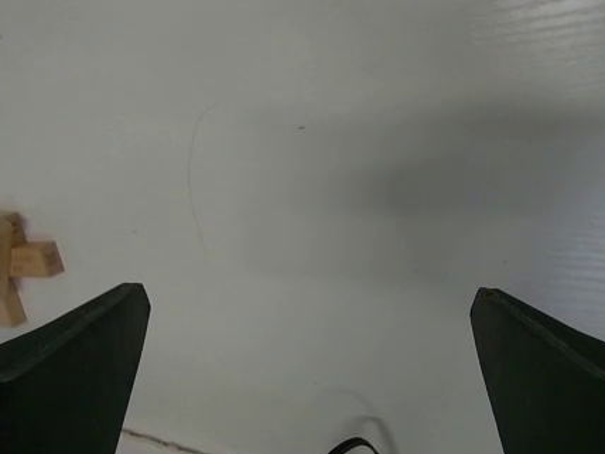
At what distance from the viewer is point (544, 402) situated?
0.10 metres

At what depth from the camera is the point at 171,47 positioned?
0.30 meters

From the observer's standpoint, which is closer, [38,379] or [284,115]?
[38,379]

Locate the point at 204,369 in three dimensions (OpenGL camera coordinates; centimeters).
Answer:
(-6.7, -9.7, -38.1)

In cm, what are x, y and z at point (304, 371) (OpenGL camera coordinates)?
(0.1, -8.6, -33.4)

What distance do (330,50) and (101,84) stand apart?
0.524ft

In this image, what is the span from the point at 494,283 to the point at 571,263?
35mm

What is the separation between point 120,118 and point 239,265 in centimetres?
11.6

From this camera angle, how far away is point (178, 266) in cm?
36.0

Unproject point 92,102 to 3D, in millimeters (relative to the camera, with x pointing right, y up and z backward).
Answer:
(-132, 78, -351)

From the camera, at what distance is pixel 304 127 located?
0.28m

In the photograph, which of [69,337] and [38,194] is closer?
[69,337]

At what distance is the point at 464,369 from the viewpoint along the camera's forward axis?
27.8 cm

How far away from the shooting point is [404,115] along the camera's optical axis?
0.822ft

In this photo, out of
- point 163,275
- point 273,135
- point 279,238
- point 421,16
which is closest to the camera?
point 421,16

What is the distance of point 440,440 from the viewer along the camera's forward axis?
300 millimetres

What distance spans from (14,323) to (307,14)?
37.5cm

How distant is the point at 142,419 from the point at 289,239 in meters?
0.23

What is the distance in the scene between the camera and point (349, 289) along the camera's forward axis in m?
0.30

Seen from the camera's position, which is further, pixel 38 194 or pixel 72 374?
pixel 38 194

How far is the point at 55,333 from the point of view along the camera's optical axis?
4.29 inches

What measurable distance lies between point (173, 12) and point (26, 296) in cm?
29.2

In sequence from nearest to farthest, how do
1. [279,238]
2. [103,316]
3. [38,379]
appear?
[38,379], [103,316], [279,238]
